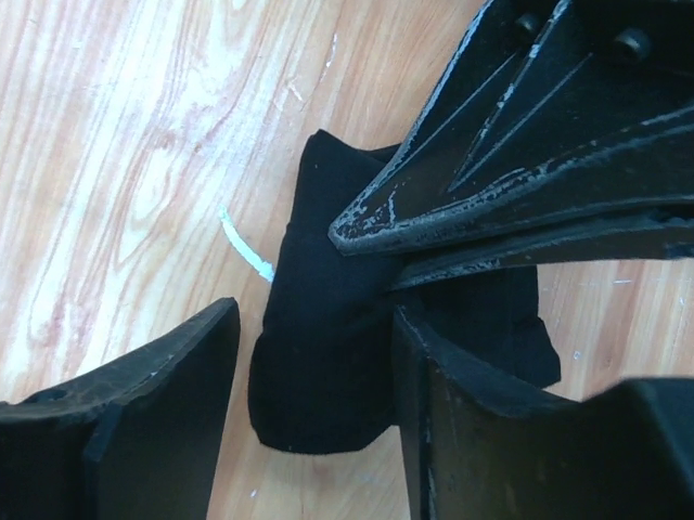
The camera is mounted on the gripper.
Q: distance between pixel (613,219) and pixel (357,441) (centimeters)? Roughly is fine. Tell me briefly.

About 10 centimeters.

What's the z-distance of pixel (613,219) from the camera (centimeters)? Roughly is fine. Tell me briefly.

Looks like 10 centimeters.

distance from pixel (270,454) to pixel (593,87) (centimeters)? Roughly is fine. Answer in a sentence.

I get 15 centimeters.

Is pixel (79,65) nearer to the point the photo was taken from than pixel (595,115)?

No

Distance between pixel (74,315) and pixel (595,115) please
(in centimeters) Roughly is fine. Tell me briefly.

About 16 centimeters apart.

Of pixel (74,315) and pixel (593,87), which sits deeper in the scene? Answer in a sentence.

My answer is pixel (74,315).

